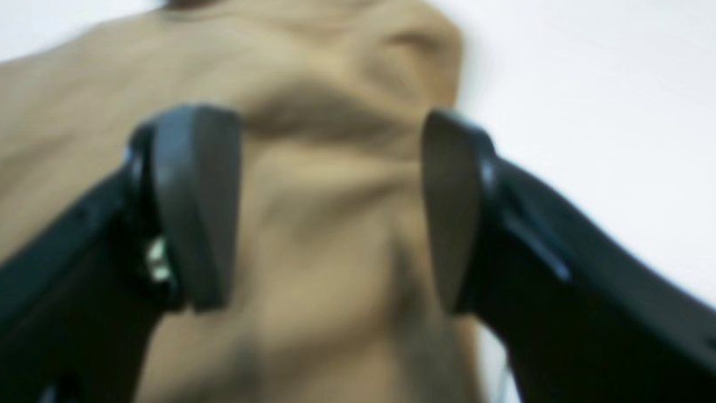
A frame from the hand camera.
**Question:** Give me the range from the camera to the spot at [536, 116]. Report lengths in centimeters.
**Answer:** approx. 18.8 centimeters

**Question:** Can you tell how far the spot at [661, 291] is from the camera? Report lengths in centimeters.
**Answer:** approx. 6.4 centimeters

**Question:** Can you tell how far the spot at [715, 199] is from the camera? Report lengths in centimeters.
**Answer:** approx. 16.2 centimeters

**Question:** what depth is the spot at [467, 41] at
Report lengths in centimeters.
**Answer:** approx. 20.0 centimeters

**Question:** Work out how far the spot at [397, 386] is from the camera's viewpoint. Report lengths in centimeters.
**Answer:** approx. 17.9 centimeters

